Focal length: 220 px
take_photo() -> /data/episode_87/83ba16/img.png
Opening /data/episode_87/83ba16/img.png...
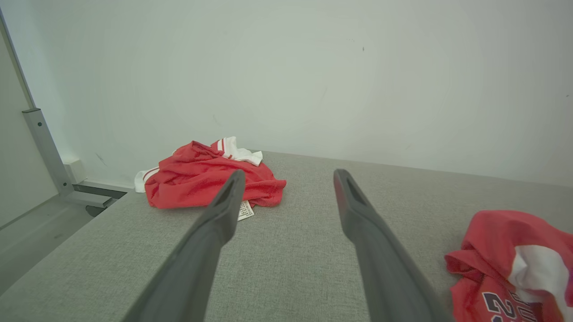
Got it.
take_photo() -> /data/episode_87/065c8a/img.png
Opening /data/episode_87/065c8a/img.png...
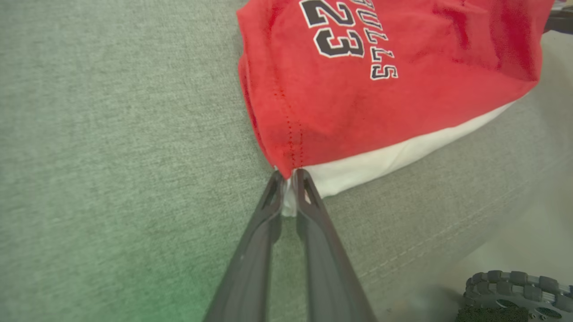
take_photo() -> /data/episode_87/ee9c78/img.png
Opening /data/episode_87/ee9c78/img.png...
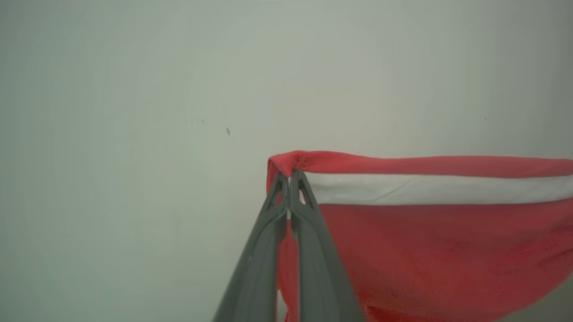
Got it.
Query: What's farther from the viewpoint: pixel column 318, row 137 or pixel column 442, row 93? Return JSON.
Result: {"estimate": "pixel column 442, row 93"}
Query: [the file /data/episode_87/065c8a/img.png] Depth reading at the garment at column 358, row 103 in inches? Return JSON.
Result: {"estimate_in": 4.5}
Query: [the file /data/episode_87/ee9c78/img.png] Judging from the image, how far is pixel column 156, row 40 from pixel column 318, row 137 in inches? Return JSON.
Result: {"estimate_in": 9.2}
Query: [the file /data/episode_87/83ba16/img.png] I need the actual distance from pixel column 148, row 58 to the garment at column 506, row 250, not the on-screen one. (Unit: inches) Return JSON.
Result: {"estimate_in": 33.6}
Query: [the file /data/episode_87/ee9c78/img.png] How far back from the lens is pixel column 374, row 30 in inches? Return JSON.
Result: {"estimate_in": 16.0}
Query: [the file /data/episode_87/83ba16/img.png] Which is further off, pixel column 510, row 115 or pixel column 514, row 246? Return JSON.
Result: {"estimate": "pixel column 510, row 115"}
